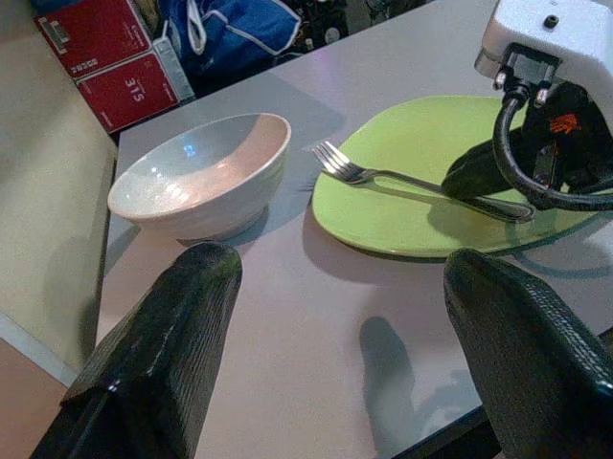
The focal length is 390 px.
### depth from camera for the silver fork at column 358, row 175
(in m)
0.334 m

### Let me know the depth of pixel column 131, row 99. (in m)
0.722 m

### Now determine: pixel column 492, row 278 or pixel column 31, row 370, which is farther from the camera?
Pixel column 31, row 370

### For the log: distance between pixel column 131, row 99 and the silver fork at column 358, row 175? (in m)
0.574 m

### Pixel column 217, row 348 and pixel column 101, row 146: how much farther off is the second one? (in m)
0.574 m

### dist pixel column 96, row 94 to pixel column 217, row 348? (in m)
0.761 m

